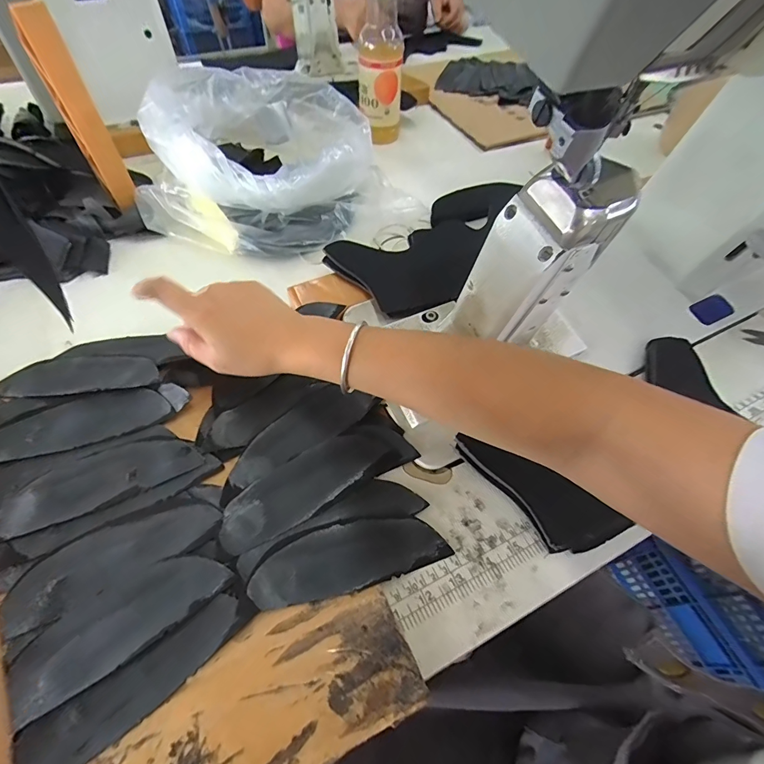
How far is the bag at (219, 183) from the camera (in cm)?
48.3
